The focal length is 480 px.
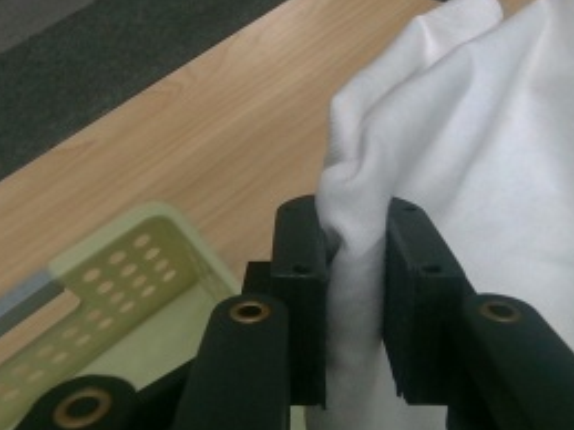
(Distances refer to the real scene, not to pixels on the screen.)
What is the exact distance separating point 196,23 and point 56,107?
0.42 metres

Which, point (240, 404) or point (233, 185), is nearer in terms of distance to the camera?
point (240, 404)

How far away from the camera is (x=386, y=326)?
91mm

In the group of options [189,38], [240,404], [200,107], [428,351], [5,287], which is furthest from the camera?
[189,38]

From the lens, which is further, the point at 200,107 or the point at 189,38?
the point at 189,38

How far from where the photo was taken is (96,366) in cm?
29.3

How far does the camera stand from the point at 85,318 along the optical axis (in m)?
0.27

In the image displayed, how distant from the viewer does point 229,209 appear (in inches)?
13.39

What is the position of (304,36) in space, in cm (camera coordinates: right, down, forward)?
(1.6, -15.5, 41.4)

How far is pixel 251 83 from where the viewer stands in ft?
1.29

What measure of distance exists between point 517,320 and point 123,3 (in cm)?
148.8

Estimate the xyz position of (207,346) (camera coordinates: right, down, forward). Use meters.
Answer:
(-0.011, 0.018, 0.065)

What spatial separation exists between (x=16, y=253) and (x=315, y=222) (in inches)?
12.12

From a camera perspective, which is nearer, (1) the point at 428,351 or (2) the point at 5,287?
(1) the point at 428,351

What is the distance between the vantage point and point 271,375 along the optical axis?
0.195ft

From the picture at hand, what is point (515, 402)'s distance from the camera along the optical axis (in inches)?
2.10

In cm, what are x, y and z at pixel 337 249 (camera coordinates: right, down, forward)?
(1.0, 0.7, 9.4)

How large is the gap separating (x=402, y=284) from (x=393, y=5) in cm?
40.5

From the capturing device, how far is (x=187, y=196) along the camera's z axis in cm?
34.7

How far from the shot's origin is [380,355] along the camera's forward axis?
93 mm

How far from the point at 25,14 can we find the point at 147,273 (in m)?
1.38

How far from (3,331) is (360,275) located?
209 mm

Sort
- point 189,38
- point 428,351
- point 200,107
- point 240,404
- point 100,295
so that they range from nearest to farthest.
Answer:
point 240,404, point 428,351, point 100,295, point 200,107, point 189,38
